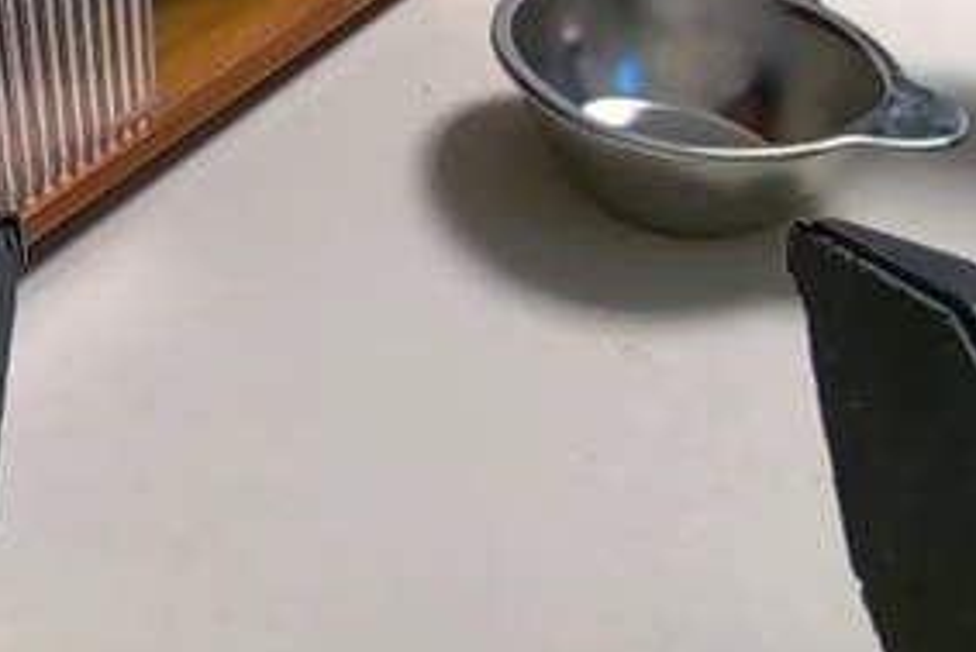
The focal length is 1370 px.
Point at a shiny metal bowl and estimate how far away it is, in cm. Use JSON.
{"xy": [701, 101], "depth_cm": 45.5}
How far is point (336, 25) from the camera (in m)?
0.531
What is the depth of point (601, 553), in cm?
28.0
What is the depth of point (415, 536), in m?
0.284
